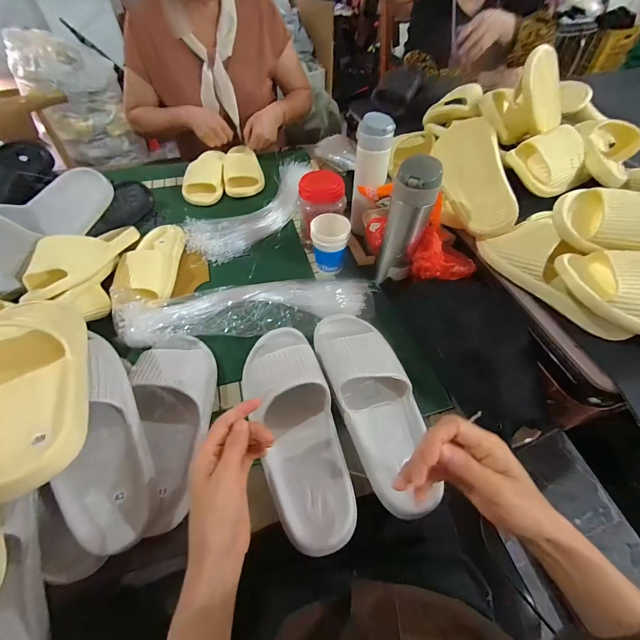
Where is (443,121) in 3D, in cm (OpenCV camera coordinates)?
(26.0, -41.7, 65.4)

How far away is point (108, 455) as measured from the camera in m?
0.352

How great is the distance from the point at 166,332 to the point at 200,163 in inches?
23.34

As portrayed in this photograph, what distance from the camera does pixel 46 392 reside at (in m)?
0.298

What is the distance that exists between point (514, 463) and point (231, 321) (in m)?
0.428

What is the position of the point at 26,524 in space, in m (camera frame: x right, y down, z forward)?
(-0.295, 0.205, 0.312)

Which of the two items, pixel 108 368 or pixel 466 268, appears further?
pixel 466 268

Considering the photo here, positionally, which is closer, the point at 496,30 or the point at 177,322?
the point at 177,322

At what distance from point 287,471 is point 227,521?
125mm

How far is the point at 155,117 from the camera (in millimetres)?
880

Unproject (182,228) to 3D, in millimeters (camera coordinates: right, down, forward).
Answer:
(-310, -205, 698)

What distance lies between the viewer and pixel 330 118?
1334 millimetres

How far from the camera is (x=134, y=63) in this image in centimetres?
85.6

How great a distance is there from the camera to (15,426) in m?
0.271

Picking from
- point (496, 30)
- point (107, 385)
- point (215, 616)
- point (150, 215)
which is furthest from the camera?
point (496, 30)

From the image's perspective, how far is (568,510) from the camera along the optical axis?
1022mm

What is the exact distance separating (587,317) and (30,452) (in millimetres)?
604

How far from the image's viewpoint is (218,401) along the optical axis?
46.0 centimetres

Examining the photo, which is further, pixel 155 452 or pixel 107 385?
pixel 155 452

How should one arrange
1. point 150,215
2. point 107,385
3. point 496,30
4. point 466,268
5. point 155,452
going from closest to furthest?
point 107,385 → point 155,452 → point 466,268 → point 150,215 → point 496,30

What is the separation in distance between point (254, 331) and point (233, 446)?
256mm

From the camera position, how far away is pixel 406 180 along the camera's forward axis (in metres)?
0.439
